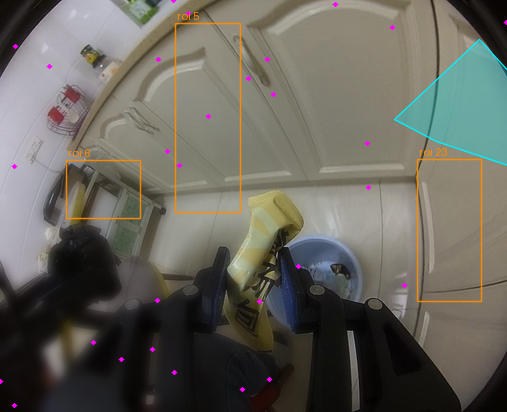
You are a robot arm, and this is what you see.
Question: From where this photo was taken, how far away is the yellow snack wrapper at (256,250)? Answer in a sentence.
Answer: The camera sees the yellow snack wrapper at (256,250) at a depth of 9.8 centimeters.

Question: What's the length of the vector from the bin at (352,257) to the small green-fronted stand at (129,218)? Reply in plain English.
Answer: Straight-line distance, the bin at (352,257) to the small green-fronted stand at (129,218): 119.2 centimeters.

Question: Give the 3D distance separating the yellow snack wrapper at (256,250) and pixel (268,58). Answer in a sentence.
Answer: The real-world distance between the yellow snack wrapper at (256,250) and pixel (268,58) is approximately 39.9 centimeters.

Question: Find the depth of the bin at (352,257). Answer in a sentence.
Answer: The camera is separated from the bin at (352,257) by 45.5 centimeters.

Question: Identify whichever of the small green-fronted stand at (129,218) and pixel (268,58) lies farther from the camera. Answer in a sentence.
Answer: Checking the small green-fronted stand at (129,218) against pixel (268,58), the farther from the camera turns out to be the small green-fronted stand at (129,218).

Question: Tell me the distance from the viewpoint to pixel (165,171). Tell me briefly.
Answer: The distance between the lens and pixel (165,171) is 94.4 centimeters.

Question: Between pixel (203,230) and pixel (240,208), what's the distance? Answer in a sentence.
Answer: Measured point to point, pixel (203,230) and pixel (240,208) are 24.9 centimeters apart.

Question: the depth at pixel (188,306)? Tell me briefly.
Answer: From the lens, pixel (188,306) is about 6.5 centimeters away.

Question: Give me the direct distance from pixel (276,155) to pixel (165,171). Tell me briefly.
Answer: Between pixel (276,155) and pixel (165,171), the distance is 61.1 centimeters.

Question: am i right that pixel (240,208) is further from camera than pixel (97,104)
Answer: Yes.

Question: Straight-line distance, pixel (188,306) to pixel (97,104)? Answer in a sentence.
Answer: A string stretched from pixel (188,306) to pixel (97,104) would measure 77.6 centimeters.

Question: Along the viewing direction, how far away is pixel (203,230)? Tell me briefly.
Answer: Pixel (203,230) has a depth from the camera of 104.8 centimeters.

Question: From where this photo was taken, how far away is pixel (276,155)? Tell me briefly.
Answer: Pixel (276,155) has a depth from the camera of 65.6 centimeters.

